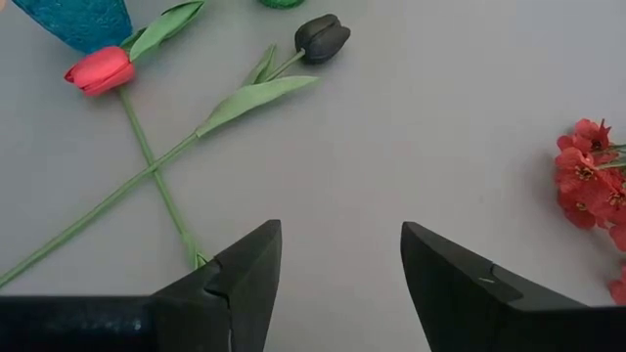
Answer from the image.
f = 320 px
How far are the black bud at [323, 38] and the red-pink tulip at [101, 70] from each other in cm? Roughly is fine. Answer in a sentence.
The distance from the black bud at [323, 38] to the red-pink tulip at [101, 70] is 17 cm.
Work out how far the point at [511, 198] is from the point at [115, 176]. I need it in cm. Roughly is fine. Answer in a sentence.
The real-world distance between the point at [511, 198] and the point at [115, 176] is approximately 29 cm.
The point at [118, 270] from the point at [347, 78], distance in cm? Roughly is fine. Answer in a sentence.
The point at [347, 78] lies at a distance from the point at [118, 270] of about 22 cm.
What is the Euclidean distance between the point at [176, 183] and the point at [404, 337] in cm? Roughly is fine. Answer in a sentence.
The 3D distance between the point at [176, 183] and the point at [404, 337] comes to 18 cm.
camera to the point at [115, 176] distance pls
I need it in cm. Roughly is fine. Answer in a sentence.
The z-distance from the camera to the point at [115, 176] is 23 cm.
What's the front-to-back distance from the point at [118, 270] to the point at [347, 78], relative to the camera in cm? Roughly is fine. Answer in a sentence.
With the point at [118, 270] set to zero depth, the point at [347, 78] sits at 7 cm.
